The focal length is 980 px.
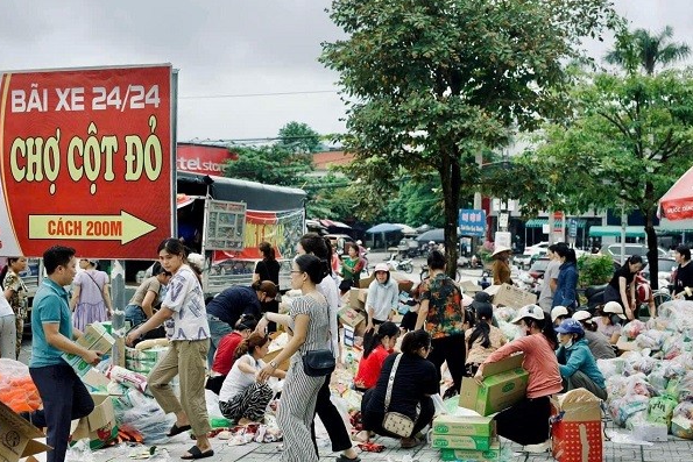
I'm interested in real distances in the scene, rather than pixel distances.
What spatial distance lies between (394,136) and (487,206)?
49.1 m

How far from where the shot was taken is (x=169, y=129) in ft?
29.8

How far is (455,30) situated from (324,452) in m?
9.94

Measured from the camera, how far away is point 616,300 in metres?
14.3

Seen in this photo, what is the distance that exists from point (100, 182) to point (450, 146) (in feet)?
28.4

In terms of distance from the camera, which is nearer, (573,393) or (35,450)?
(35,450)

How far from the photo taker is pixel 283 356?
22.6ft

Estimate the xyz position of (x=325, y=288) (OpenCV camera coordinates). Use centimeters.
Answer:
(-18, 49, 837)

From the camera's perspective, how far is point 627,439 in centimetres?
906

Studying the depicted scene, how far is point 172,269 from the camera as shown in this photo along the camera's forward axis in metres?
8.15

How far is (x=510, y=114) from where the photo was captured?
58.1 ft

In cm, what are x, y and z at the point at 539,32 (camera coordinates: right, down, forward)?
(337, -347, 1712)

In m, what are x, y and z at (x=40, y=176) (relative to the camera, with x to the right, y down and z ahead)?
(-3.02, -0.54, 9.69)

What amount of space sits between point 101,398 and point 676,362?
5725mm

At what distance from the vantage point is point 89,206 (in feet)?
31.1

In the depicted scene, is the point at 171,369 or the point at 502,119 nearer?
the point at 171,369

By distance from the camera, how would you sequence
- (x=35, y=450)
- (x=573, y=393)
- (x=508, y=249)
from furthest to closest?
1. (x=508, y=249)
2. (x=573, y=393)
3. (x=35, y=450)

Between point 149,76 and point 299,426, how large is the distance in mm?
3857

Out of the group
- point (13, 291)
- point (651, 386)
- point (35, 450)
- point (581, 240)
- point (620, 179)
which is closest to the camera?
point (35, 450)

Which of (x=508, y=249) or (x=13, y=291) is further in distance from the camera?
(x=508, y=249)

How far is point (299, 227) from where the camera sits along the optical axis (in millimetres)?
21046

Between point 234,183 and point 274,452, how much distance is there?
9246mm

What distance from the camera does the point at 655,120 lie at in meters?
22.5
